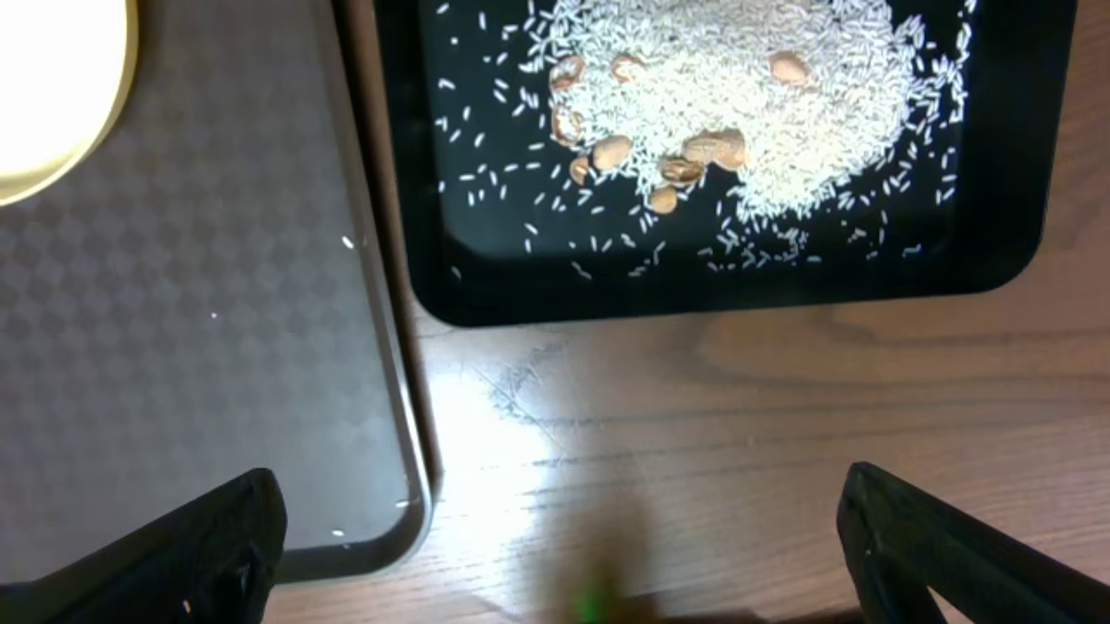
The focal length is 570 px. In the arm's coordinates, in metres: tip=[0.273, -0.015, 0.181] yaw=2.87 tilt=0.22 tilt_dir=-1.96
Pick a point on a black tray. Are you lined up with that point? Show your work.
Black tray: at (483, 283)
Where the gripper would land: (542, 308)
Error right in the image ≈ -0.029 m
Error up in the image ≈ 0.008 m
Image right, in the arm's axes = (cos(yaw), sin(yaw)) = (cos(2.87), sin(2.87)) = (-0.963, 0.268)
Image up, in the arm's axes = (-sin(yaw), cos(yaw)) = (-0.268, -0.963)
Move = error right * image right + error up * image up = -0.029 * (-0.963, 0.268) + 0.008 * (-0.268, -0.963) = (0.026, -0.015) m
New position = tip + move = (0.273, -0.015) + (0.026, -0.015) = (0.299, -0.030) m
Distance to move = sqrt(0.026^2 + (-0.015)^2) = 0.030 m
Lined up (within 0.02 m)? 0.030 >= 0.02, so no
